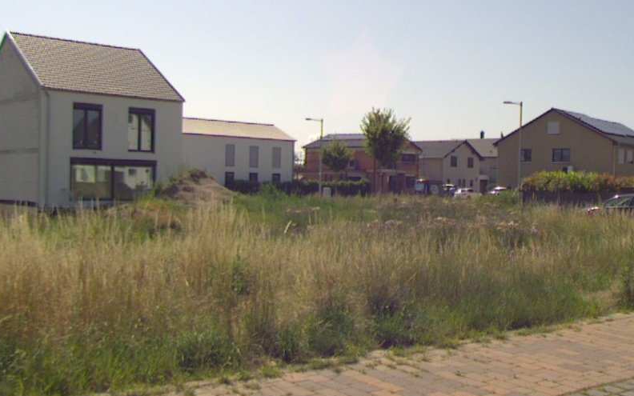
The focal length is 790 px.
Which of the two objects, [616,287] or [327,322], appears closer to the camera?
[327,322]

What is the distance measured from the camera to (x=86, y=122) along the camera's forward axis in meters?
46.8

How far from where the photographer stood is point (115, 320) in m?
6.06

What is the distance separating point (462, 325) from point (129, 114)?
43.2 meters

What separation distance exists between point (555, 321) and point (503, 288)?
0.65m

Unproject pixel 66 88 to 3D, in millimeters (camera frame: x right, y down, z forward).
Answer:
(-12992, -5518, 42486)

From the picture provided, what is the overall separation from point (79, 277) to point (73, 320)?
0.84 metres

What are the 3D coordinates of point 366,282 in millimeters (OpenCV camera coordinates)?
(490, 792, 7718)

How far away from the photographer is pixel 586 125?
76581mm

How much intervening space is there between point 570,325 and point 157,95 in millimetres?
39594

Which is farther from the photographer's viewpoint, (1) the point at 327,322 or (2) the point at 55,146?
(2) the point at 55,146

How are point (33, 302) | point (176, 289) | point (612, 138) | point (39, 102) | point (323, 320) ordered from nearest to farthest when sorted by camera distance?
1. point (33, 302)
2. point (323, 320)
3. point (176, 289)
4. point (39, 102)
5. point (612, 138)

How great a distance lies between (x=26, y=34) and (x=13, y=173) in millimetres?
7826

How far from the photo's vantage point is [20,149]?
145 ft

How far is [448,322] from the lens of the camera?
7.59 meters

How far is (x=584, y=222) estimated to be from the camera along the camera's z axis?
2484 centimetres

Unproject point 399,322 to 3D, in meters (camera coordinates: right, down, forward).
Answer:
(0.76, 1.09, 7.19)

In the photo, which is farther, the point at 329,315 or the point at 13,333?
the point at 329,315

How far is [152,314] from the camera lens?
6339mm

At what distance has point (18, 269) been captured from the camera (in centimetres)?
607

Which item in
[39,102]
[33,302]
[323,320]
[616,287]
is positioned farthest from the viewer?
[39,102]

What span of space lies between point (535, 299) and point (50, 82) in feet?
124

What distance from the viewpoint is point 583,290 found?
10.9 metres
